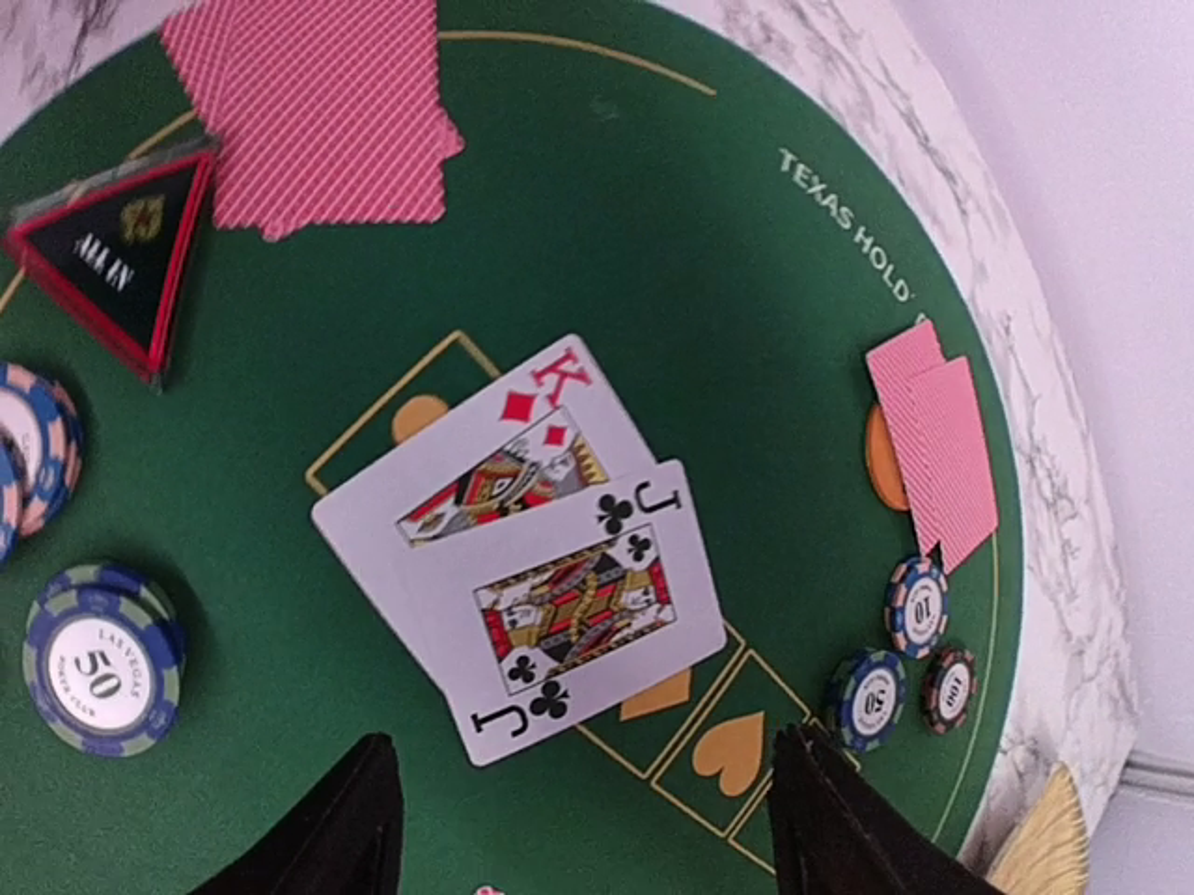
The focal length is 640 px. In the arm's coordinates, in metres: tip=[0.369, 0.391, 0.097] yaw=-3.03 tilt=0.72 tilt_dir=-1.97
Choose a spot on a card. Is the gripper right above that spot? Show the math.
Card: at (562, 610)
Where the gripper would land: (475, 682)
Error right in the picture: about 0.024 m
Error up in the picture: about 0.018 m
Picture right, in the arm's axes = (cos(yaw), sin(yaw)) = (cos(-3.03), sin(-3.03)) = (-0.994, -0.111)
Picture up, in the arm's axes = (-sin(yaw), cos(yaw)) = (0.111, -0.994)
Move = error right * picture right + error up * picture up = 0.024 * (-0.994, -0.111) + 0.018 * (0.111, -0.994) = (-0.022, -0.021) m
New position = tip + move = (0.369, 0.391) + (-0.022, -0.021) = (0.347, 0.370) m
Distance to move = sqrt((-0.022)^2 + (-0.021)^2) = 0.030 m
Lined up (within 0.02 m)? 0.030 >= 0.02, so no
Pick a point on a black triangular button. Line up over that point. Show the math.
Black triangular button: at (101, 243)
Where the gripper would land: (475, 682)
Error right in the picture: about -0.104 m
Error up in the picture: about 0.106 m
Picture right, in the arm's axes = (cos(yaw), sin(yaw)) = (cos(-3.03), sin(-3.03)) = (-0.994, -0.111)
Picture up, in the arm's axes = (-sin(yaw), cos(yaw)) = (0.111, -0.994)
Move = error right * picture right + error up * picture up = -0.104 * (-0.994, -0.111) + 0.106 * (0.111, -0.994) = (0.115, -0.094) m
New position = tip + move = (0.369, 0.391) + (0.115, -0.094) = (0.484, 0.297) m
Distance to move = sqrt(0.115^2 + (-0.094)^2) = 0.149 m
Lined up before the move (within 0.02 m)? 0.149 >= 0.02, so no
